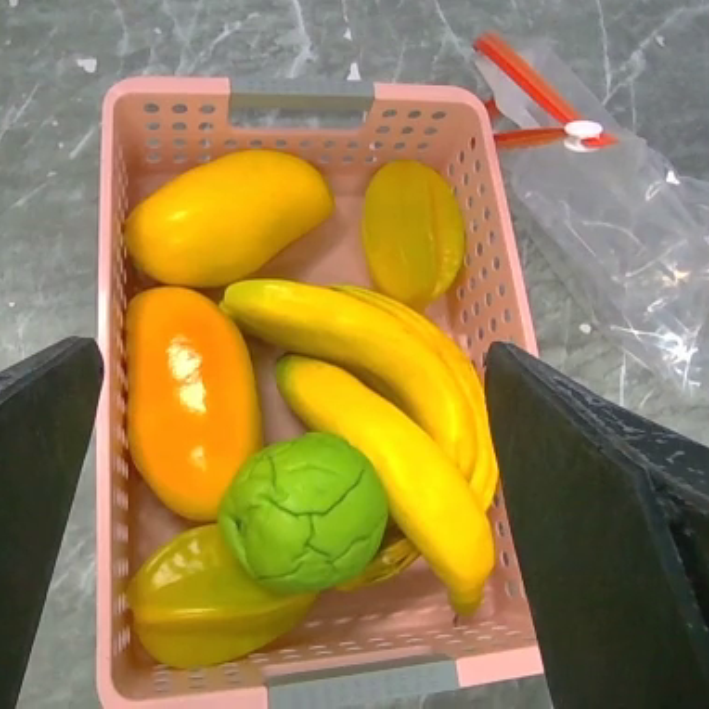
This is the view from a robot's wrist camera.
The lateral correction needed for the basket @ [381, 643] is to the right.
